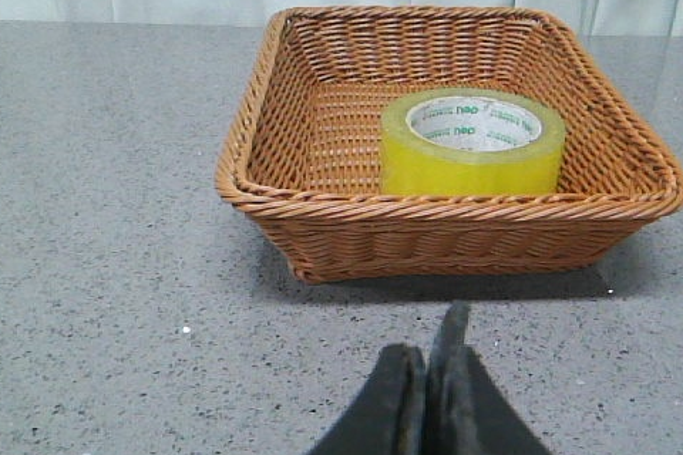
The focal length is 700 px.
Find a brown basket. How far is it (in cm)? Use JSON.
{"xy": [299, 165], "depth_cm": 46.0}
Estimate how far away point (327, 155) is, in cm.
48.9
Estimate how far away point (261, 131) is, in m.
0.414
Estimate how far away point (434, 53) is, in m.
0.612
